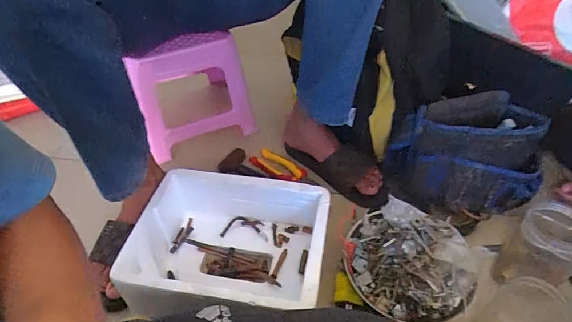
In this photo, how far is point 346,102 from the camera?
0.739 meters

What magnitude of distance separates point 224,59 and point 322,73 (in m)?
0.234

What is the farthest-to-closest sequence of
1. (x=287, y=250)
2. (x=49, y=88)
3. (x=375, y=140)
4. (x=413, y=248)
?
(x=375, y=140) > (x=287, y=250) > (x=413, y=248) > (x=49, y=88)

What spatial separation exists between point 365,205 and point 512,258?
0.282 m

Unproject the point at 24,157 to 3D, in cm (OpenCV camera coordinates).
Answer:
(-21.8, -0.3, 30.9)

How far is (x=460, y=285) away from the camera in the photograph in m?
0.566

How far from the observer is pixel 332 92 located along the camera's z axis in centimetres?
74.4

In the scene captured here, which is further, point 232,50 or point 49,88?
point 232,50

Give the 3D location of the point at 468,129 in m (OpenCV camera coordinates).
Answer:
(0.331, -0.057, 0.672)

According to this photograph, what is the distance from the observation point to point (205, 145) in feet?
3.037

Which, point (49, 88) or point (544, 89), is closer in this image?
point (49, 88)

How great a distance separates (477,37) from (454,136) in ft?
1.077

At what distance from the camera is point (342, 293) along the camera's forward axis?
0.608 metres

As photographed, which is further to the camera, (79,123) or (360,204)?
(360,204)

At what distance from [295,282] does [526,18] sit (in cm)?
77.9

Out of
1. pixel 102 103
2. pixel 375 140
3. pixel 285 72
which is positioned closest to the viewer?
pixel 102 103

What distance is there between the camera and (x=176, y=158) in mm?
917

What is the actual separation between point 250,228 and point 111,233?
257mm

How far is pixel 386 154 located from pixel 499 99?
0.794 feet

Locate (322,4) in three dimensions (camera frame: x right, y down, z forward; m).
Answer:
(0.063, -0.270, 0.640)

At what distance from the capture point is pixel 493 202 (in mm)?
705

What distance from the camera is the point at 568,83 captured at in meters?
0.687

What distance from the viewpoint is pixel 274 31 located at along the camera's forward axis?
0.958 meters
